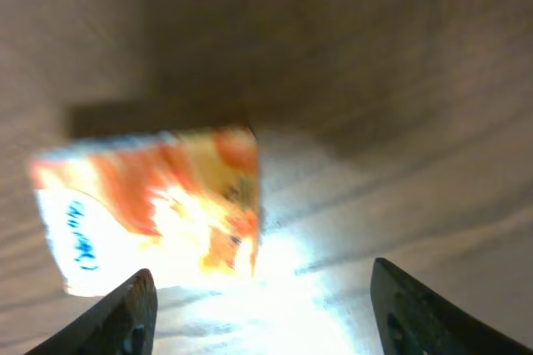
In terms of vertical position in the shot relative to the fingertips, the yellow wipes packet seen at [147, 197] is further up.
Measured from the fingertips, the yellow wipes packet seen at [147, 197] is 48 mm away.
